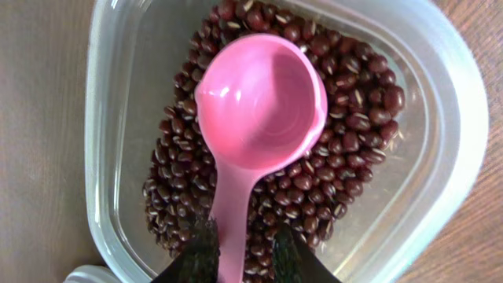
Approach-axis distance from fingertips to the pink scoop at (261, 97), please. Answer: 29 mm.
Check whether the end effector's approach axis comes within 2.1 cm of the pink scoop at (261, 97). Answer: No.
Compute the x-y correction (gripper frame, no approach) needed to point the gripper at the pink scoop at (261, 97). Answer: Right: 5 mm / up: 45 mm.
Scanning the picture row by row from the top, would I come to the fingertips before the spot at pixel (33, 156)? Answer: No.
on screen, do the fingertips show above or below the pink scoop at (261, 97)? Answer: Below.
